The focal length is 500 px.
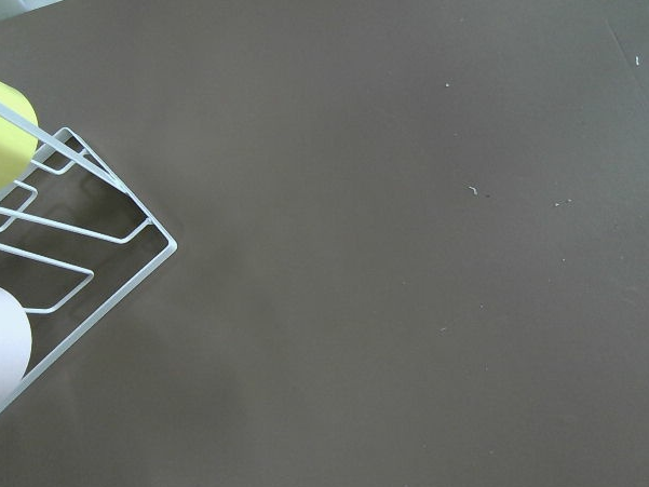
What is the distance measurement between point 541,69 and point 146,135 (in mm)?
319

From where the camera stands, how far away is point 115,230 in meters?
0.394

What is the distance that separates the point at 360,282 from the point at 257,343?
0.291ft

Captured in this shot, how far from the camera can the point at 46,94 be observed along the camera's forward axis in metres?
0.421

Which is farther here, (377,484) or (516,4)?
(516,4)

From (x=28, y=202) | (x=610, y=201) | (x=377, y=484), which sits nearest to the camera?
(x=377, y=484)

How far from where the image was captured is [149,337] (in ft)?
1.243

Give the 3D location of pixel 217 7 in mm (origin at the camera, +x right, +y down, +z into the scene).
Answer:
(-90, -200, 424)

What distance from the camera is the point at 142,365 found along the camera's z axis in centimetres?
37.6

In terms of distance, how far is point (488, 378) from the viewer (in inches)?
14.01

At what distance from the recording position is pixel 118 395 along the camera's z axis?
37.3 cm

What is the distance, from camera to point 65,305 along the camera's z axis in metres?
0.386

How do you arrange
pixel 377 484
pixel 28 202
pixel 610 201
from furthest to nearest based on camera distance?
pixel 28 202, pixel 610 201, pixel 377 484

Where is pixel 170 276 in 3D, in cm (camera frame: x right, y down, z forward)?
(-11.9, 2.6, 38.6)

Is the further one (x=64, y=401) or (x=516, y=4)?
(x=516, y=4)

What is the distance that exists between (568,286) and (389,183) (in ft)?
0.493

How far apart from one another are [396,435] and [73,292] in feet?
0.866

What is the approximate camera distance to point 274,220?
38.8 centimetres

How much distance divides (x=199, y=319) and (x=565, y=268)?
0.895 ft

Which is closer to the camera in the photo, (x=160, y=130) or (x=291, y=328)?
(x=291, y=328)

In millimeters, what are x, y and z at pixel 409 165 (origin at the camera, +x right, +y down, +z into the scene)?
(66, -60, 388)

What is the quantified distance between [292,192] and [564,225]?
0.205 m

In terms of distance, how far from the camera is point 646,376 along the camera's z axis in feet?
1.142
